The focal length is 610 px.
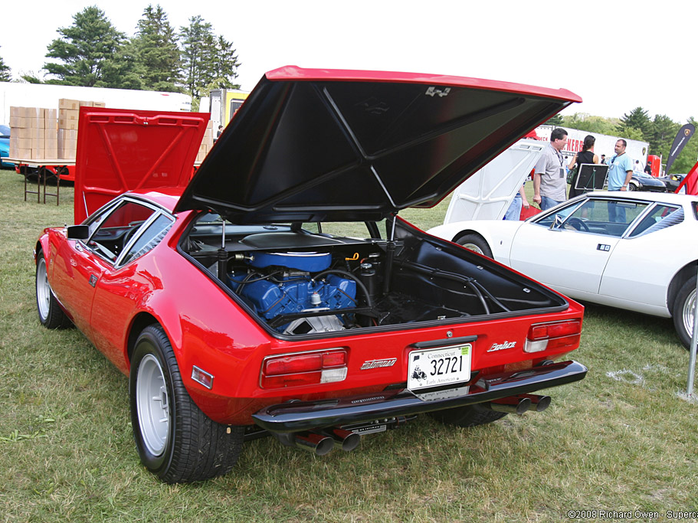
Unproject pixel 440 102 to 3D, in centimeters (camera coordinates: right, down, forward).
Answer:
(40, -69, 263)

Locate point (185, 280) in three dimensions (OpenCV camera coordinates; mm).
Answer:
(-720, 84, 2657)

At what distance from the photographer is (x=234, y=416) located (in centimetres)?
238

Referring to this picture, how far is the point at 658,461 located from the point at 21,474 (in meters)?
3.13

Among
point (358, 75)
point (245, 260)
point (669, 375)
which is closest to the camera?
point (358, 75)

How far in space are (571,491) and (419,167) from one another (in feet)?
5.83

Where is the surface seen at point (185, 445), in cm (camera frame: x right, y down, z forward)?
(-67, 76, 249)

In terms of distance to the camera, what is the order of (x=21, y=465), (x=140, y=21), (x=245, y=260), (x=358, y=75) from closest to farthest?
(x=358, y=75)
(x=21, y=465)
(x=245, y=260)
(x=140, y=21)

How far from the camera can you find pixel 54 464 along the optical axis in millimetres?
2807

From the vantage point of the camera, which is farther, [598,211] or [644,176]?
[644,176]

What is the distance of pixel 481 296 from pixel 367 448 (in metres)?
1.01

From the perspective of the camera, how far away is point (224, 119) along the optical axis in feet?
69.9

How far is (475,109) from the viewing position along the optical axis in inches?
109

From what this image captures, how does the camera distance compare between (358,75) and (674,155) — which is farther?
(674,155)

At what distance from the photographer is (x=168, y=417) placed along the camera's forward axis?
100 inches

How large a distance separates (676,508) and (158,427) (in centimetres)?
241

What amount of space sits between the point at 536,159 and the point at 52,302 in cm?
612

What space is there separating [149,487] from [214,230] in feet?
5.07

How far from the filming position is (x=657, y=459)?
320 centimetres

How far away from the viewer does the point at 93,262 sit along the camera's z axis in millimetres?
3611

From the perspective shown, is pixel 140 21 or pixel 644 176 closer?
pixel 644 176

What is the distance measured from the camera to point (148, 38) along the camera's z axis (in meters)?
62.4

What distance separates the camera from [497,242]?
21.0 ft
